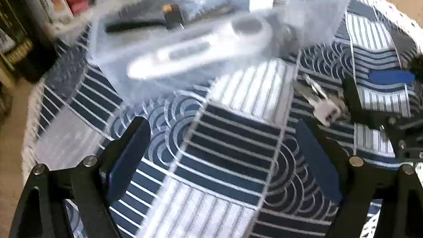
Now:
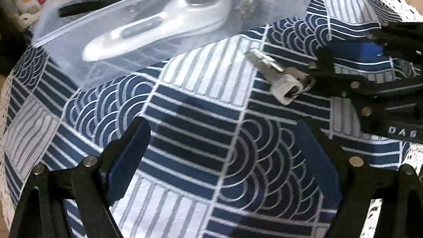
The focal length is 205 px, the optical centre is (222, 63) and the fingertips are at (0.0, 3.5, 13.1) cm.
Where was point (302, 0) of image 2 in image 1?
[331, 28]
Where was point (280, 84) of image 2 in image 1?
[322, 108]
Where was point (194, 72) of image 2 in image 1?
[239, 93]
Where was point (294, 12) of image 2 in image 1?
[322, 39]
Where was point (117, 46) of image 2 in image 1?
[165, 66]
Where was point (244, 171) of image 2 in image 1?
[285, 180]
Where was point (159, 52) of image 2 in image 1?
[205, 73]
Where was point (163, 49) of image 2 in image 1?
[209, 70]
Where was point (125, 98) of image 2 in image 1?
[174, 115]
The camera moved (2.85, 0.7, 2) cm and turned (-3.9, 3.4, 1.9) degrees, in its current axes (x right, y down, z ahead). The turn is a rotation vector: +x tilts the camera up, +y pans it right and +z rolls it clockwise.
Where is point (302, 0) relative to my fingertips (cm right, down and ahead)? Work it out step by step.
Match in image 1: (331, 28)
Lens distortion: too large to triangulate
Depth by eye ≈ 20.2 cm
Right of the camera ≈ 8.6 cm
Down from the camera ≈ -6.8 cm
From the fingertips = (right, down, depth) - fingertips = (8.6, -6.8, 20.2) - (0.0, 3.5, 13.1) = (8.6, -10.3, 7.1) cm
Between the fingers? no
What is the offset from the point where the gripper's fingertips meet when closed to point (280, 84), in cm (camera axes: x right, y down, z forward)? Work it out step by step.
Match in image 1: (322, 108)
Lens distortion: too large to triangulate
Depth by eye ≈ 16.1 cm
Right of the camera ≈ 4.7 cm
Down from the camera ≈ 1.7 cm
From the fingertips = (right, down, depth) - fingertips = (4.7, 1.7, 16.1) - (0.0, 3.5, 13.1) = (4.7, -1.8, 3.0) cm
Between the fingers? no
